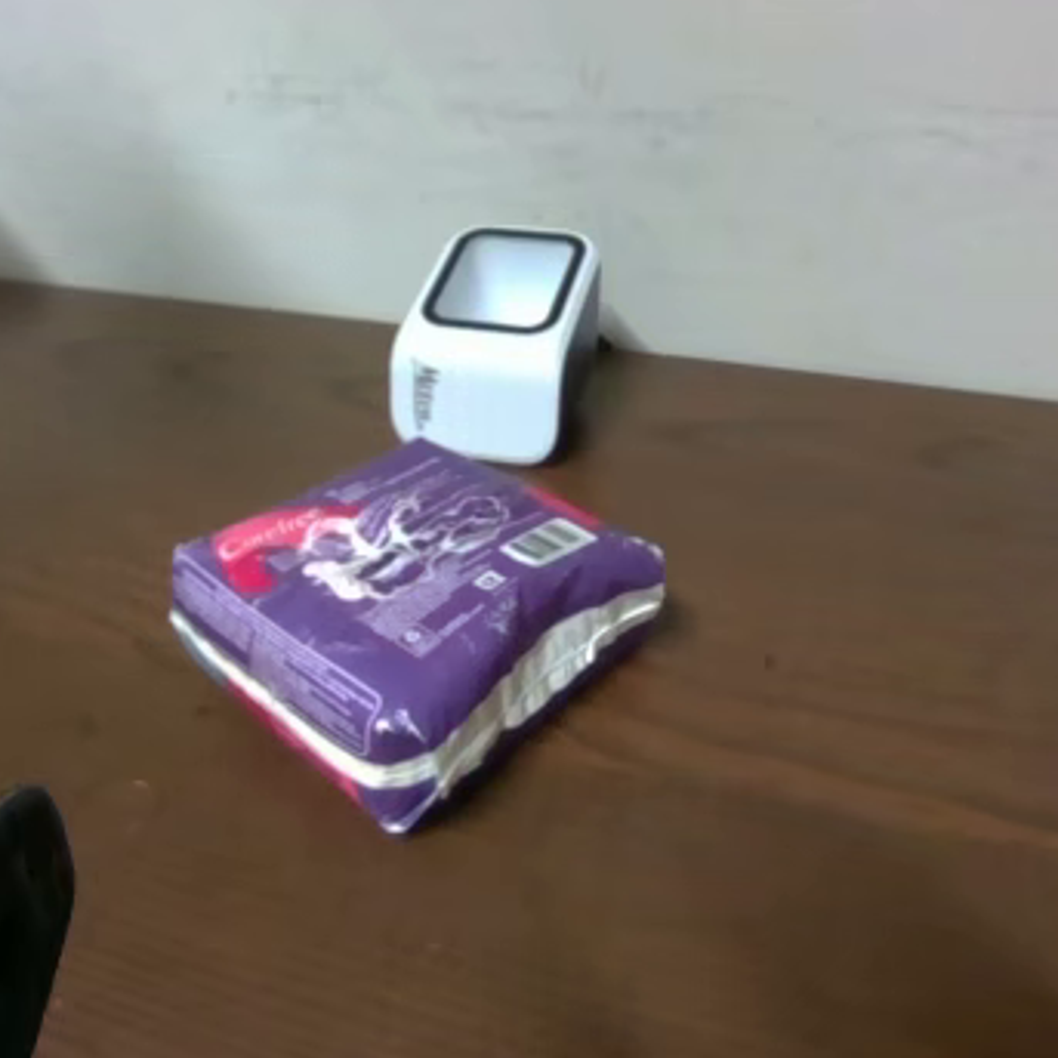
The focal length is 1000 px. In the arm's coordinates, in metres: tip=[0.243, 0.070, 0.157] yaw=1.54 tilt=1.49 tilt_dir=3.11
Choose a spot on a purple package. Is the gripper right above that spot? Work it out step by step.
Purple package: pixel (399, 609)
Spot straight below the gripper: below the image
Offset right in the image ≈ -0.052 m
Offset up in the image ≈ 0.186 m
Image right, in the arm's axes = (cos(yaw), sin(yaw)) = (cos(1.54), sin(1.54)) = (0.031, 1.000)
Image up, in the arm's axes = (-sin(yaw), cos(yaw)) = (-1.000, 0.031)
Move = offset right · image right + offset up · image up = -0.052 · (0.031, 1.000) + 0.186 · (-1.000, 0.031) = (-0.188, -0.046) m
New position = tip + move = (0.243, 0.070) + (-0.188, -0.046) = (0.055, 0.024) m
Length of the move = √((-0.188)² + (-0.046)²) = 0.194 m
Lined up (within 0.02 m)? 0.194 ≥ 0.02, so no
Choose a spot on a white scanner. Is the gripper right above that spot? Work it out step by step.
White scanner: pixel (495, 340)
Spot straight below the gripper: below the image
Offset right in the image ≈ -0.035 m
Offset up in the image ≈ 0.390 m
Image right, in the arm's axes = (cos(yaw), sin(yaw)) = (cos(1.54), sin(1.54)) = (0.031, 1.000)
Image up, in the arm's axes = (-sin(yaw), cos(yaw)) = (-1.000, 0.031)
Move = offset right · image right + offset up · image up = -0.035 · (0.031, 1.000) + 0.390 · (-1.000, 0.031) = (-0.391, -0.023) m
New position = tip + move = (0.243, 0.070) + (-0.391, -0.023) = (-0.148, 0.047) m
Length of the move = √((-0.391)² + (-0.023)²) = 0.392 m
Lined up (within 0.02 m)? 0.392 ≥ 0.02, so no
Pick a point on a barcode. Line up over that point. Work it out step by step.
Barcode: pixel (556, 538)
Spot straight below the gripper: below the image
Offset right in the image ≈ -0.004 m
Offset up in the image ≈ 0.226 m
Image right, in the arm's axes = (cos(yaw), sin(yaw)) = (cos(1.54), sin(1.54)) = (0.031, 1.000)
Image up, in the arm's axes = (-sin(yaw), cos(yaw)) = (-1.000, 0.031)
Move = offset right · image right + offset up · image up = -0.004 · (0.031, 1.000) + 0.226 · (-1.000, 0.031) = (-0.226, 0.003) m
New position = tip + move = (0.243, 0.070) + (-0.226, 0.003) = (0.017, 0.073) m
Length of the move = √((-0.226)² + 0.003²) = 0.226 m
Already lined up (within 0.02 m)? 0.226 ≥ 0.02, so no
